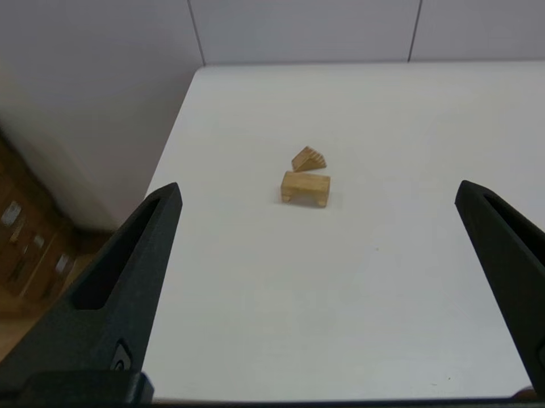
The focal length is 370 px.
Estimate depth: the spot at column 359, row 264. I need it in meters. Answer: 0.423
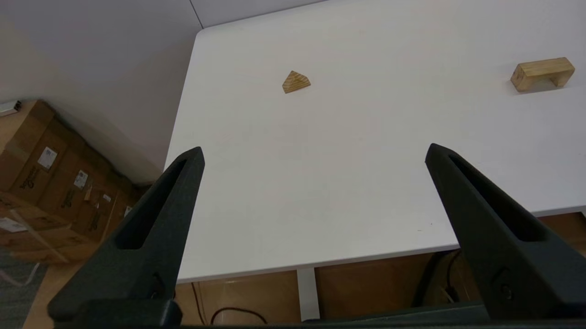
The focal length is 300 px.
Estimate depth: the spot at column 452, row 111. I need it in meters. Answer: 0.436
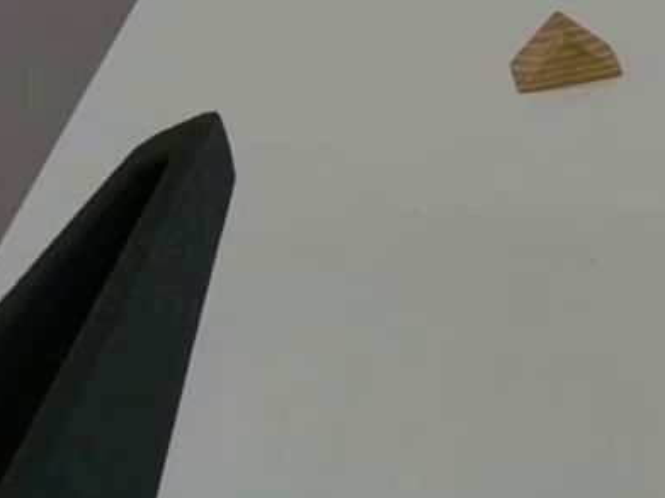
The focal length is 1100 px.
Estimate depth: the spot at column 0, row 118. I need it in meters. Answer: 0.959
